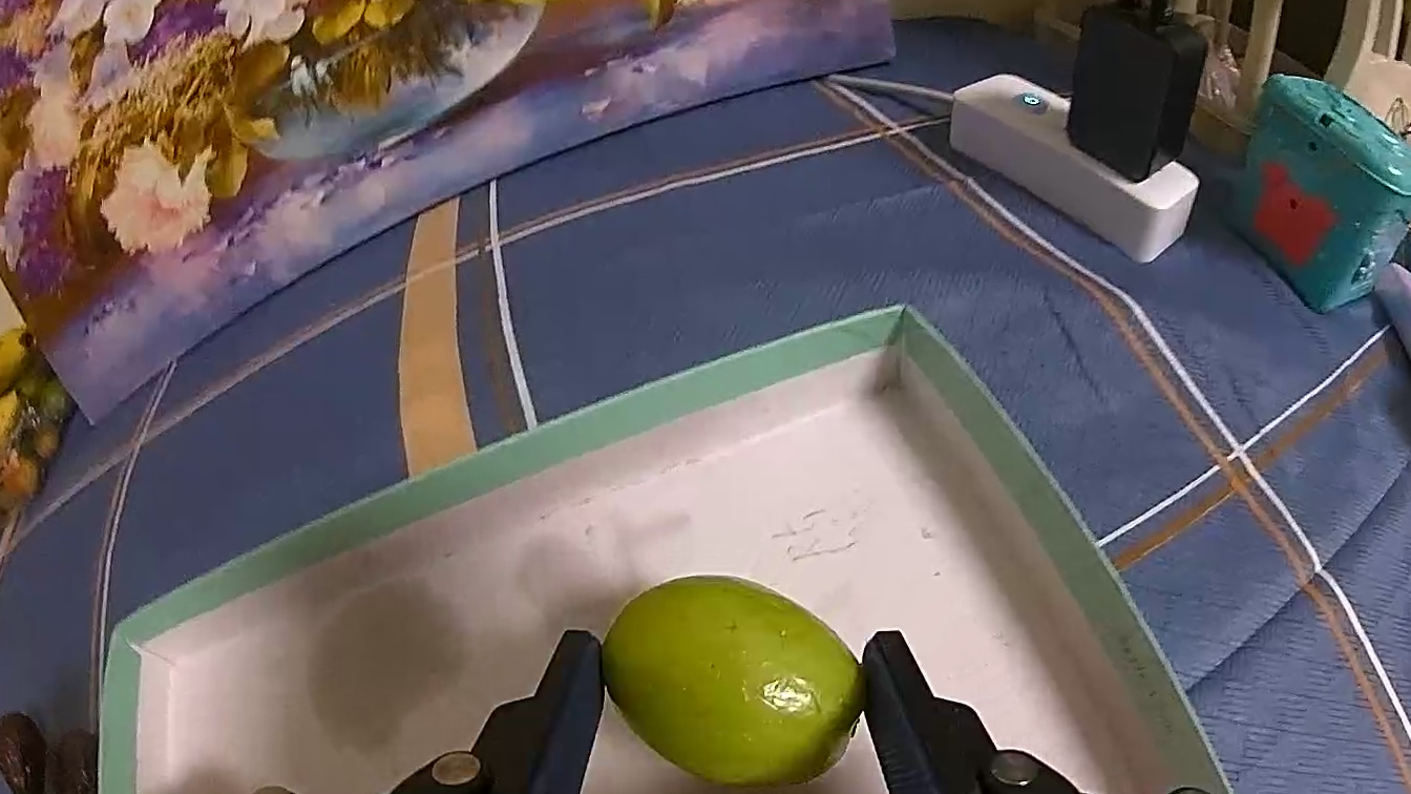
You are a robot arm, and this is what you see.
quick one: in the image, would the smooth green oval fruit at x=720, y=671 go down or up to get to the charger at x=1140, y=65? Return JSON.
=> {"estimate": "up"}
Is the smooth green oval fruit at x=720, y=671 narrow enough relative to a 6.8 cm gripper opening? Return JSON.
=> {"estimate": true}
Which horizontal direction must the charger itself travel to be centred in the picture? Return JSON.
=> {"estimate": "left"}
